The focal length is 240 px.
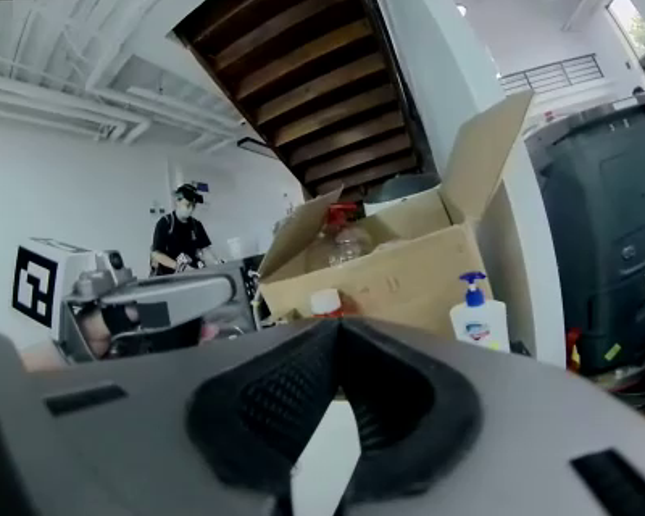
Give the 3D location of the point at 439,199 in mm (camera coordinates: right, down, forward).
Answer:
(463, -218, 875)

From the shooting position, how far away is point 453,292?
434 mm

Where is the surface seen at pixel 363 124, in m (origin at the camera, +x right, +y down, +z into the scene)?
(0.370, -1.186, 1.937)

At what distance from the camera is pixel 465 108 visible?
621 mm

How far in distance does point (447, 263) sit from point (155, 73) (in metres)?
2.560

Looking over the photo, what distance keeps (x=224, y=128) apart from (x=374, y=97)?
72.51 inches

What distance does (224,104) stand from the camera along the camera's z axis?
228.2cm

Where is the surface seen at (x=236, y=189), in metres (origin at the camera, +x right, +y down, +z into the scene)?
(-1.259, -0.947, 3.312)

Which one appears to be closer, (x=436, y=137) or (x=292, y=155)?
(x=436, y=137)

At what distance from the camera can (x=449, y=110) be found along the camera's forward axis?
0.843 metres

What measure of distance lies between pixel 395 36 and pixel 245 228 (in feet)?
9.620

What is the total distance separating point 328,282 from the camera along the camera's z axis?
53.9 cm

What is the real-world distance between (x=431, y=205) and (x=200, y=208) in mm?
2716

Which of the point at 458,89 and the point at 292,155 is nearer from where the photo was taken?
the point at 458,89

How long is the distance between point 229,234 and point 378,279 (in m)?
2.975

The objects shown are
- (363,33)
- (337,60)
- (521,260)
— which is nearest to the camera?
(521,260)

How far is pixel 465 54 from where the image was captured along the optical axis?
1.577ft

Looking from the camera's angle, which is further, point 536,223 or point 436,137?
point 436,137

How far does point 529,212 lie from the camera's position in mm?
523

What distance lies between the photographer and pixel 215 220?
2.944 metres

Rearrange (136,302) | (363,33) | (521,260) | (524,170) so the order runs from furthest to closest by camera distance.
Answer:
(363,33) > (521,260) > (524,170) > (136,302)

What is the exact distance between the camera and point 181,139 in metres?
2.578

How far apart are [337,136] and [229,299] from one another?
220.6 cm
